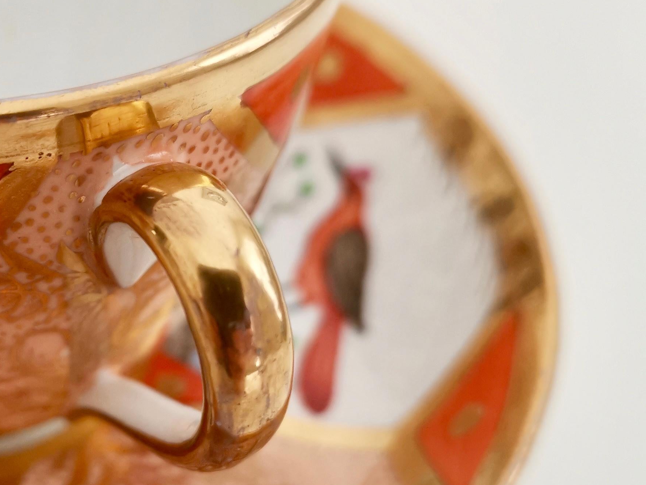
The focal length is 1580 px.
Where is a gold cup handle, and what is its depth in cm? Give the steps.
Location: (212, 316)
Opposite edges: (173, 163), (227, 466)
Size in pixels = √((227 - 173)² + (466 - 163)²) = 308 px
True size ≈ 3.0 cm
Distance = focal length · true size / size in pixels = 1580 · 3.0 / 308 = 15.4 cm
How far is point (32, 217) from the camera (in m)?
0.16
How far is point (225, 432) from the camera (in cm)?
15.8
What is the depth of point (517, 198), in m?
0.22
